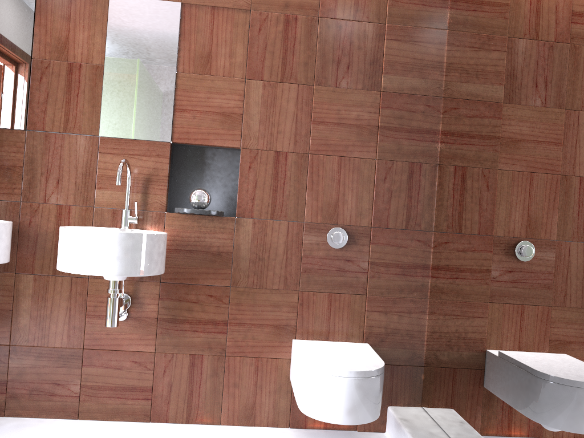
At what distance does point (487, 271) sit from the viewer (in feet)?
5.97

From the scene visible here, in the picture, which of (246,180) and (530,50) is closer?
(530,50)

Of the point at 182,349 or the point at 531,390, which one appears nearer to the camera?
the point at 531,390

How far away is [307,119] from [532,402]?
146 cm

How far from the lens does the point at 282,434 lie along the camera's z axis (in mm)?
2264

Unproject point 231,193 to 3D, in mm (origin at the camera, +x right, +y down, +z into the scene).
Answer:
(-292, -125, 2428)

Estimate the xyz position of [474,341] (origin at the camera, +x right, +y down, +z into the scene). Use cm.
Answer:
(68, 46, 188)

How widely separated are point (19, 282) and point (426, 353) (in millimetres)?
1870

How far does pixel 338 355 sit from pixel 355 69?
1.29 metres

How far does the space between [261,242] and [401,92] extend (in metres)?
0.96

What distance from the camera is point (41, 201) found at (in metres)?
2.25

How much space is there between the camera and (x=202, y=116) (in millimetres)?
2305

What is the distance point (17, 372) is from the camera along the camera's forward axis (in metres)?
2.24

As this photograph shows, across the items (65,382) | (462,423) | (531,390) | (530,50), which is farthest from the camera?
(65,382)

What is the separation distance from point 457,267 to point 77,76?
184cm

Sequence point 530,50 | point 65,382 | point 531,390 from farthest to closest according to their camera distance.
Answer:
1. point 65,382
2. point 530,50
3. point 531,390

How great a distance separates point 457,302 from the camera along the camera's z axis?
6.75ft

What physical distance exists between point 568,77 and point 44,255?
6.97ft

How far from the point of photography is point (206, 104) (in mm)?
2306

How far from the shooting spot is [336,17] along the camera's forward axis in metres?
2.35

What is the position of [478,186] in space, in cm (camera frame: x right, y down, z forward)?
(72, -13, 194)

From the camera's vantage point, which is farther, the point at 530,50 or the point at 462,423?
the point at 462,423

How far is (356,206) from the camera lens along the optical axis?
2.36 m
